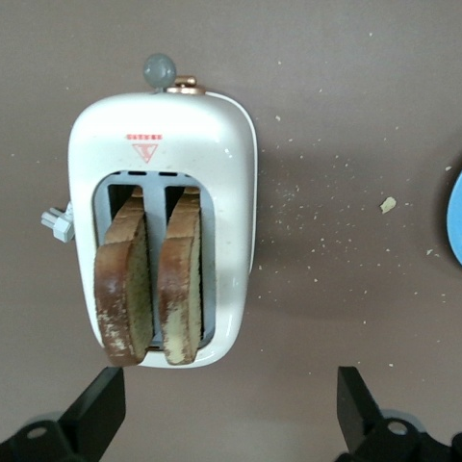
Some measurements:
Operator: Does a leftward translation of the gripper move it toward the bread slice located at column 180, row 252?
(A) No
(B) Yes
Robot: B
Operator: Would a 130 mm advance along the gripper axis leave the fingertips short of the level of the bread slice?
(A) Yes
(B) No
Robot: B
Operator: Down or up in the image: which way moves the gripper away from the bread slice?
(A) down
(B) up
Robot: A
